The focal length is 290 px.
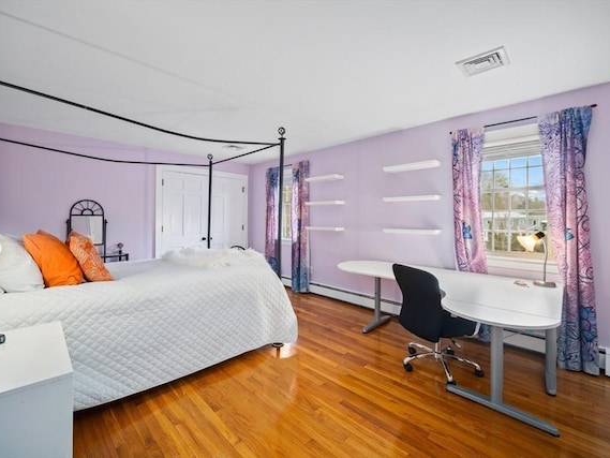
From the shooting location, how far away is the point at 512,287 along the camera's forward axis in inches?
96.2

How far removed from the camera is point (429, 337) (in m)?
2.22

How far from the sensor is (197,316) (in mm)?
2158

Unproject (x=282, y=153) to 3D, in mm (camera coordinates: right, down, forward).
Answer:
(-223, -729, 2790)

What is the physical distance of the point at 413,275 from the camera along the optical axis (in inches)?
91.2

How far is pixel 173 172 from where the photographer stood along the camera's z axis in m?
4.74

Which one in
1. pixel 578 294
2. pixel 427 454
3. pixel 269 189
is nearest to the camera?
pixel 427 454

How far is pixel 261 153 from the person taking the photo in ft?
16.3

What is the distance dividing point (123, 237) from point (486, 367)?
187 inches

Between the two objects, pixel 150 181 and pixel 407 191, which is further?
pixel 150 181

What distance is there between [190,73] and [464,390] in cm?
316

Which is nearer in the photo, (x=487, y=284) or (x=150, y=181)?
(x=487, y=284)

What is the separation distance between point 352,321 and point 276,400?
1.75 m

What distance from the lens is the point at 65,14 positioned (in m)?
1.60

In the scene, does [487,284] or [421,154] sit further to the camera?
[421,154]

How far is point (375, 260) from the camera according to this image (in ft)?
13.1

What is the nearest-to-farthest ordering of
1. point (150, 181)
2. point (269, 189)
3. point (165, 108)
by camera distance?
point (165, 108)
point (150, 181)
point (269, 189)

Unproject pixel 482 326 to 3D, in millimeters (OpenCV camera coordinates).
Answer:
(1815, 997, 2987)

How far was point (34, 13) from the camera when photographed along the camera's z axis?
159 centimetres

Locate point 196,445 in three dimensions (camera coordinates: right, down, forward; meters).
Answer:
(-0.60, 1.19, 1.58)

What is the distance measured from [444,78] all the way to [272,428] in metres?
2.83

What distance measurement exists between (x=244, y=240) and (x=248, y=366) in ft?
12.2

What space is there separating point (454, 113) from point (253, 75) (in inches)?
85.0
